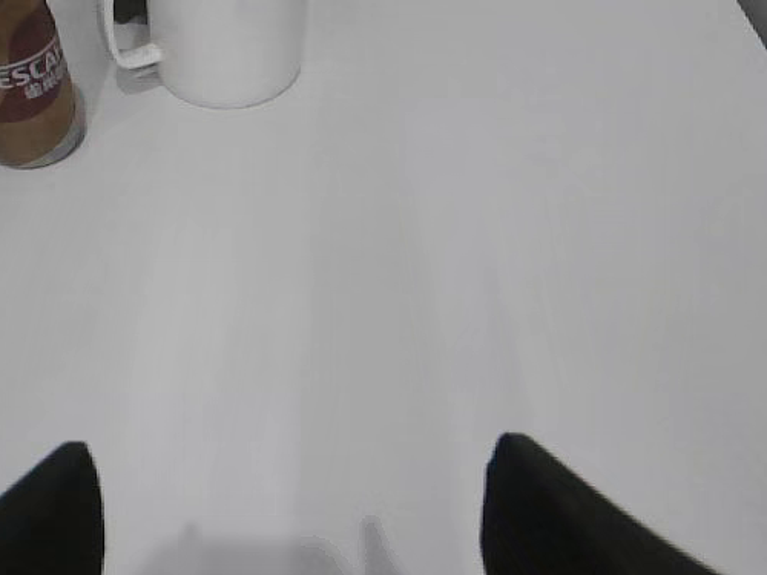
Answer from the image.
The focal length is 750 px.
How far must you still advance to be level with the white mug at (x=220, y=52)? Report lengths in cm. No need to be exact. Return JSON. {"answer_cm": 34}
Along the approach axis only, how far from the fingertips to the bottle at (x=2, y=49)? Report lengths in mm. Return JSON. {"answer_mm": 275}
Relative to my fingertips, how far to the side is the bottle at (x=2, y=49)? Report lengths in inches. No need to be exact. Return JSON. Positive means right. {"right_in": -5}
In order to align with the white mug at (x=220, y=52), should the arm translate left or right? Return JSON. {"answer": "left"}
